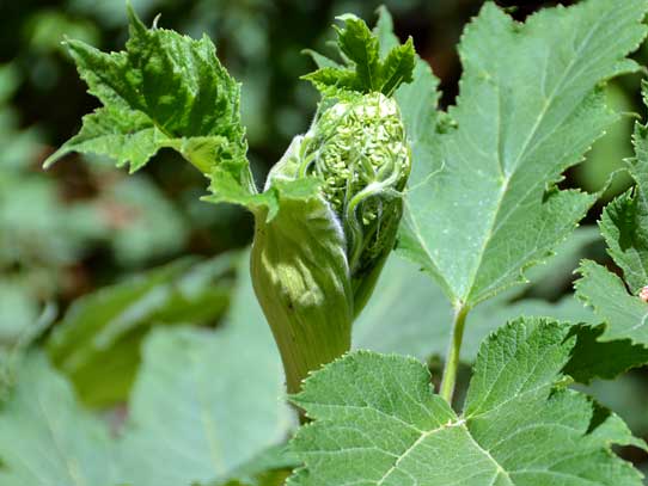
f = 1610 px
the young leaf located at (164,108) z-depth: 23.2 in
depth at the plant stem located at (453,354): 26.4 in
